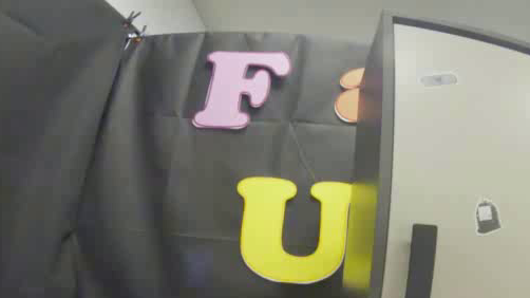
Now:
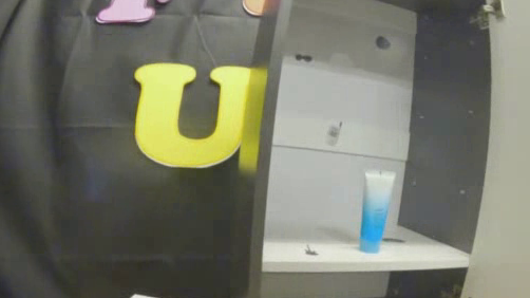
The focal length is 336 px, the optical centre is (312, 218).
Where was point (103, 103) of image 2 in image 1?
[208, 213]
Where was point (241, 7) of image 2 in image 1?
[333, 113]
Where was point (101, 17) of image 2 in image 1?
[197, 120]
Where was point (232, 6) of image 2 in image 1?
[325, 112]
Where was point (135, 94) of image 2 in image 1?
[239, 208]
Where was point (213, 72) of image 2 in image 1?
[313, 188]
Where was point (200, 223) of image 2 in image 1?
out of view
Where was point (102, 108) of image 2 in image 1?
[207, 218]
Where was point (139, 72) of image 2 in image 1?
[241, 185]
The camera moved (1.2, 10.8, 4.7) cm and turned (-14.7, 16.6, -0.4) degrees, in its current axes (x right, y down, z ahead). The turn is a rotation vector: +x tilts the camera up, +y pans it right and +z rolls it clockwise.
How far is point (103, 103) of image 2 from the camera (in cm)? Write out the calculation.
In image 1: (208, 213)
Lens distortion: too large to triangulate
Depth: about 74.4 cm
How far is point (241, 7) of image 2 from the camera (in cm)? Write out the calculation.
In image 1: (333, 113)
Lens distortion: too large to triangulate
Depth: about 83.7 cm
